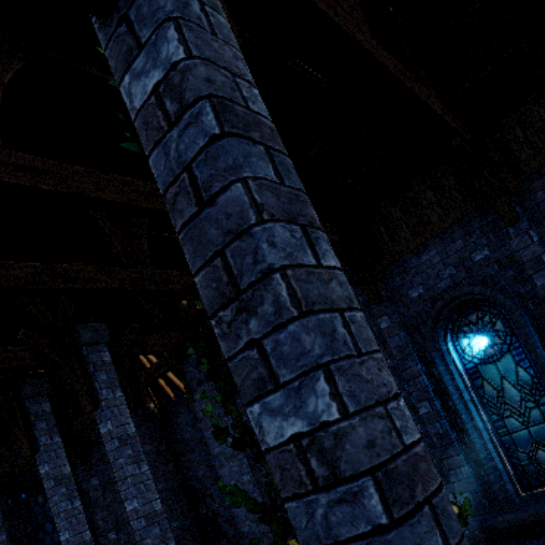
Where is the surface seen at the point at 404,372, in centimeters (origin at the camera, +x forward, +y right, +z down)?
(930, 274, 208)

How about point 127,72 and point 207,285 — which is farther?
point 127,72

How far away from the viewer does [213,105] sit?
2.05m

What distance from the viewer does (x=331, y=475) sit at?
1547 mm

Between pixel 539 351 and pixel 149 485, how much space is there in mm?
7815

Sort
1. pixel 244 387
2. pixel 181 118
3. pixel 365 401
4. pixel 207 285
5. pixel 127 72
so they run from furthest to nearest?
1. pixel 127 72
2. pixel 181 118
3. pixel 207 285
4. pixel 244 387
5. pixel 365 401

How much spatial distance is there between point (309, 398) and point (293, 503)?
1.37ft

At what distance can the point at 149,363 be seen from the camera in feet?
60.7

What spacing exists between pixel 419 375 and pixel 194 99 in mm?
8230

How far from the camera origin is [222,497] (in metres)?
16.9

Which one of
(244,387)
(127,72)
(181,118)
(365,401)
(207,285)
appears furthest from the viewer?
(127,72)

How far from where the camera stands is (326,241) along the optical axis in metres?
2.10

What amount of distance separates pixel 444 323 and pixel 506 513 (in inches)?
146

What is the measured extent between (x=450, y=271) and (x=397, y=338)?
67.9 inches

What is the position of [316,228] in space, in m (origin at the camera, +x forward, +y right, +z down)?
(2.08, 0.20, -0.18)

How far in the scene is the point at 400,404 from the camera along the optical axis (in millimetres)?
1789

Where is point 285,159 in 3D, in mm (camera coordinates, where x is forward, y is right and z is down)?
(2218, 70, -487)

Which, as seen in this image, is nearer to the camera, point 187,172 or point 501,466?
point 187,172

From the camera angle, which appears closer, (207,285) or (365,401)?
(365,401)

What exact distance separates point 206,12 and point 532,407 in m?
8.50

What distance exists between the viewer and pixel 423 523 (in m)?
1.48

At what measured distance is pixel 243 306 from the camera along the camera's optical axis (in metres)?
1.84

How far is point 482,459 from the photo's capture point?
7981 millimetres
